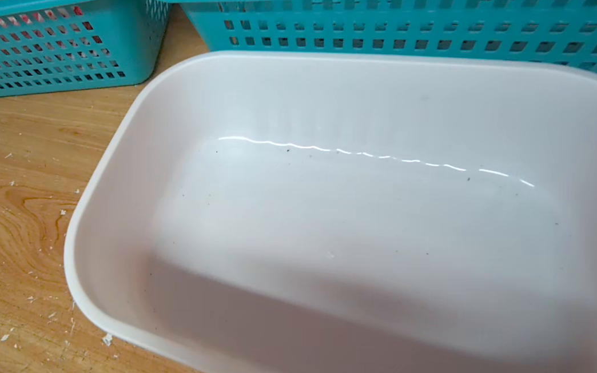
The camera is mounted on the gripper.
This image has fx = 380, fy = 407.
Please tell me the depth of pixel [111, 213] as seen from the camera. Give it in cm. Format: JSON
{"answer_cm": 19.6}
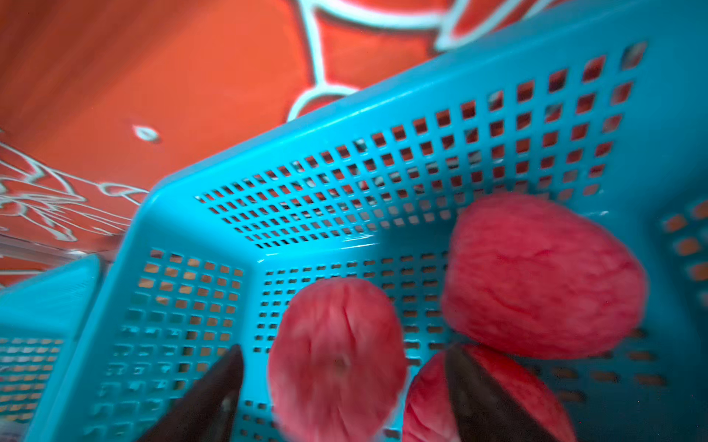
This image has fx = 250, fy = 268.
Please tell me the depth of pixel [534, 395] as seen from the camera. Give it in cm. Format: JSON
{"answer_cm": 9.1}
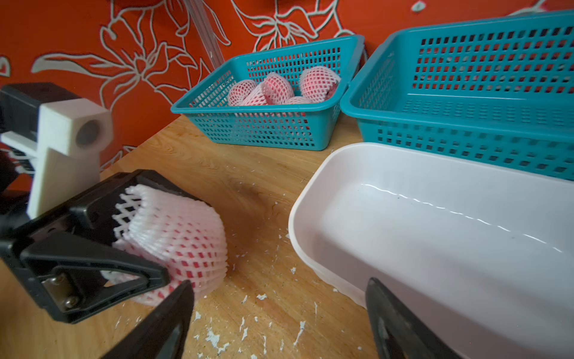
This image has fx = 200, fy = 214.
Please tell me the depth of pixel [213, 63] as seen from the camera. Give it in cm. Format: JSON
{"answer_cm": 77.2}
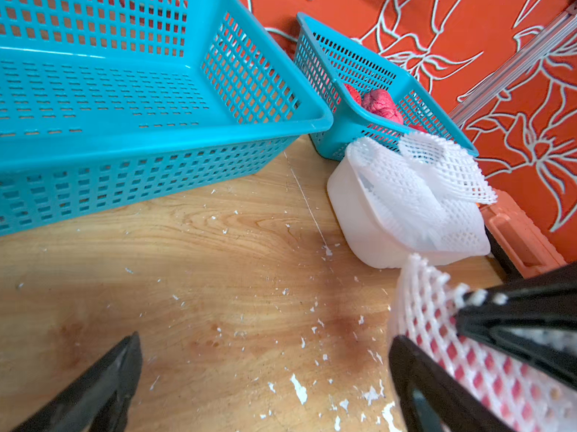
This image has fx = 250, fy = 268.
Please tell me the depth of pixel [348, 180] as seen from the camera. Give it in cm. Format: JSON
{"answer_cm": 31.5}
